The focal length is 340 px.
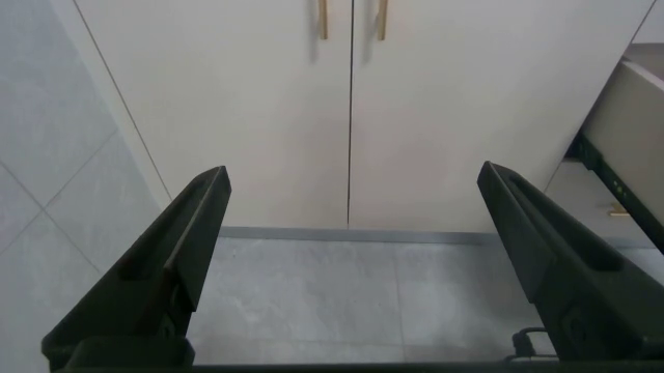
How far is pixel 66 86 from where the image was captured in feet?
1.75

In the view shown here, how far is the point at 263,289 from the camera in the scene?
34.41 inches

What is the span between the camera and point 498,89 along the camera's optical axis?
1.828 feet

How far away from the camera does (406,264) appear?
35.78 inches

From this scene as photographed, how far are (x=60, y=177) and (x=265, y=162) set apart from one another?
340 mm

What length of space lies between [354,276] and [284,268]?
18.8cm

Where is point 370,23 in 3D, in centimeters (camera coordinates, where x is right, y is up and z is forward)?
(5.9, 24.3, 49.3)

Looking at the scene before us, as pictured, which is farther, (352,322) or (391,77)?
(352,322)

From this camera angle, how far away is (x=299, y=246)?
962 mm

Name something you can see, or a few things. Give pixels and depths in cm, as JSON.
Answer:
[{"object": "cabinet doors", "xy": [351, 104], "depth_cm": 59.1}]

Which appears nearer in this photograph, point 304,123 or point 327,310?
point 304,123

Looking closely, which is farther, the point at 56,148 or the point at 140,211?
the point at 140,211

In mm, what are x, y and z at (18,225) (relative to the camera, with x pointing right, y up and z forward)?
(-438, -52, 469)

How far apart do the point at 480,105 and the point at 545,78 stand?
4.02 inches

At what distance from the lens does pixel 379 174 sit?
0.70 meters

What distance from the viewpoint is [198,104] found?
1.986ft

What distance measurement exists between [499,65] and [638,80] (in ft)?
0.66

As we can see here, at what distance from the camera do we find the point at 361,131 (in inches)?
24.78
